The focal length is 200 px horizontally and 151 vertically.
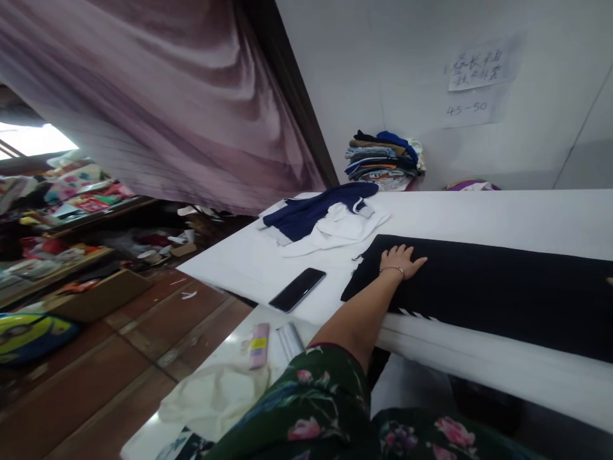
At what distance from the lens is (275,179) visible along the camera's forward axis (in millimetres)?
1688

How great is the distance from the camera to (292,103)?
1.765m

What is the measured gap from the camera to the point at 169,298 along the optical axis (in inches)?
85.52

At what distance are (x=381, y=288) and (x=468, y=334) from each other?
0.588 ft

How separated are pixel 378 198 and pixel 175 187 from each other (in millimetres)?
1010

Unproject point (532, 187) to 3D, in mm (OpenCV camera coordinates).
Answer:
(1426, -370, 952)

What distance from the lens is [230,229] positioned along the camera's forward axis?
2474mm

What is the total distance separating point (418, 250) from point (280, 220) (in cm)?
60.5

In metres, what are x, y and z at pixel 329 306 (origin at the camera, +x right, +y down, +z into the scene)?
(0.056, 0.244, 0.478)

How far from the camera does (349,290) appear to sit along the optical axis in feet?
1.526

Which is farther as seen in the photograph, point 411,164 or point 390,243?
point 411,164

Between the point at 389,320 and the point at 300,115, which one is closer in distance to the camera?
the point at 389,320

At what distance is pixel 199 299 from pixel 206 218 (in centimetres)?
105.4

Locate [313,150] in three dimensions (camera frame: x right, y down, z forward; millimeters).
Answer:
(80, -1068, 2054)

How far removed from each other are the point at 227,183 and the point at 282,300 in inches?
47.61

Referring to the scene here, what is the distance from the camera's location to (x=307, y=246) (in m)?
0.717

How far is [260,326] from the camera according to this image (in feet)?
2.465

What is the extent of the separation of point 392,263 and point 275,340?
1.639 feet

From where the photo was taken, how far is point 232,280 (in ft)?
2.350

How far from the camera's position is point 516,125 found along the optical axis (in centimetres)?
80.3

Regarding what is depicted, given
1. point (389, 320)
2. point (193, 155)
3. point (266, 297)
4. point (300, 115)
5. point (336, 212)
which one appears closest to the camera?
point (389, 320)

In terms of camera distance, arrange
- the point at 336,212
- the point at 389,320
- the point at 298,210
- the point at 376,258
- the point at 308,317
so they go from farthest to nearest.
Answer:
the point at 298,210 > the point at 336,212 > the point at 376,258 > the point at 308,317 > the point at 389,320
